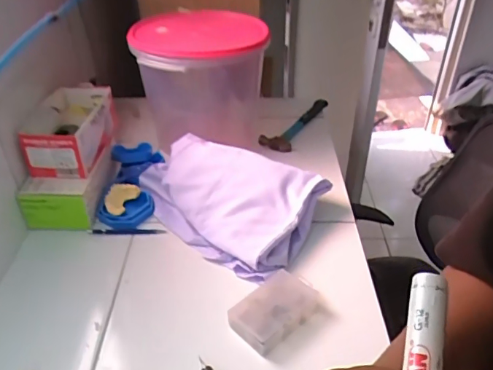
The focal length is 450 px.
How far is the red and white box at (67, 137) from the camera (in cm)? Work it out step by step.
Edge pixels: (17, 133), (114, 133)
Actual size across the line of sight ~ 18.3 cm
Apparent size = 114 - 17 = 97 px
Depth = focal length * actual size / apparent size = 450 * 18.3 / 97 = 84.9 cm
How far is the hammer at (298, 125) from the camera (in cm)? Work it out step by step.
Edge pixels: (260, 145), (328, 103)
Actual size across the line of sight ~ 20.0 cm
Apparent size = sqrt((328 - 260)**2 + (145 - 103)**2) = 80 px
Depth = focal length * actual size / apparent size = 450 * 20.0 / 80 = 112.5 cm
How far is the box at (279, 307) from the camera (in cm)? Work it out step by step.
Edge pixels: (241, 337), (307, 281)
Actual size across the line of sight ~ 12.4 cm
Apparent size = sqrt((307 - 241)**2 + (337 - 281)**2) = 87 px
Depth = focal length * actual size / apparent size = 450 * 12.4 / 87 = 64.1 cm
